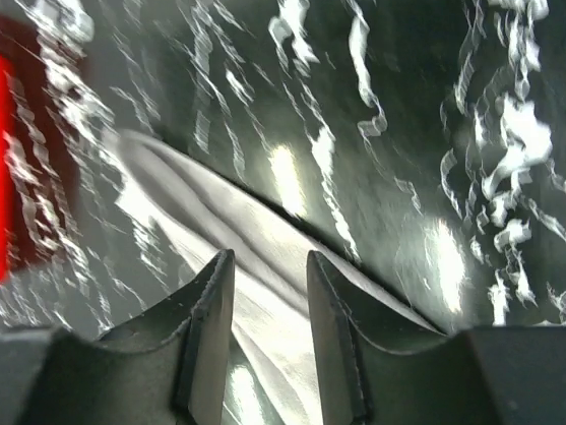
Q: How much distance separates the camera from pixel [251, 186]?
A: 31.3 centimetres or so.
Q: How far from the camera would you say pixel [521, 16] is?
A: I'd estimate 22.1 centimetres.
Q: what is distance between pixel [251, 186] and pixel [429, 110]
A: 13.9 centimetres or so.
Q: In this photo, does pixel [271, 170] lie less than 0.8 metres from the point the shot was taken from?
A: Yep.
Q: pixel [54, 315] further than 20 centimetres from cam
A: Yep.
